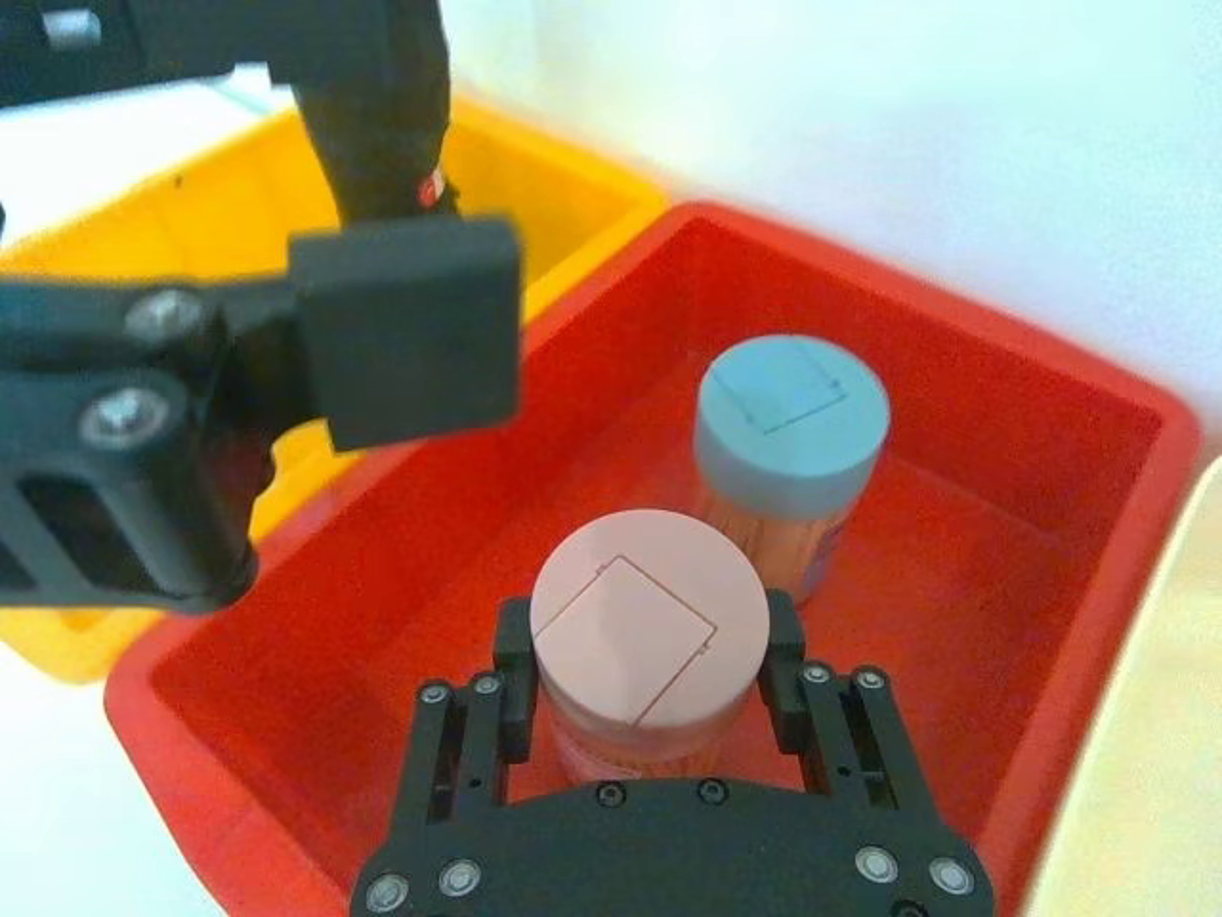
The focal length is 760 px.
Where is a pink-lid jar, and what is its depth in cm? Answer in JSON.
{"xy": [646, 602], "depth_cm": 15.5}
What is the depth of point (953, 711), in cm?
23.0
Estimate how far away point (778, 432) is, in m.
0.192
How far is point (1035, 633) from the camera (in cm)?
23.4
